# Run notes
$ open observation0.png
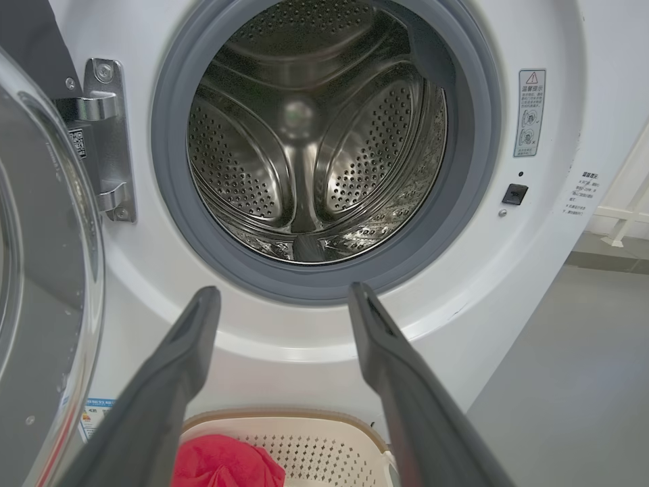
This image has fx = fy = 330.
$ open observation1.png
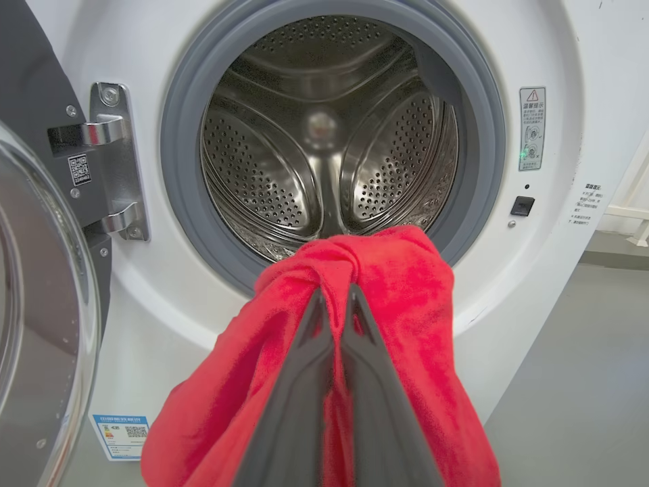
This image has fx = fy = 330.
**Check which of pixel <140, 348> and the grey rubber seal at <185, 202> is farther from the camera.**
Pixel <140, 348>.

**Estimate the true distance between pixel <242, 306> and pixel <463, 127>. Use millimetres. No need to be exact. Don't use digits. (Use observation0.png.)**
Two hundred seventy-six millimetres.

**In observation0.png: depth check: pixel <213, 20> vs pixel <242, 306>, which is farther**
Pixel <242, 306>.

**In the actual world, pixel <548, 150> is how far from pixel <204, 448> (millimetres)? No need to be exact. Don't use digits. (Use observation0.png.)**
Four hundred fifty-three millimetres.

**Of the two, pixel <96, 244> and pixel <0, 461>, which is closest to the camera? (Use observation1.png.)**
Pixel <0, 461>.

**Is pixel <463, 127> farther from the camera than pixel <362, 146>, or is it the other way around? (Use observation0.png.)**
Pixel <362, 146>.

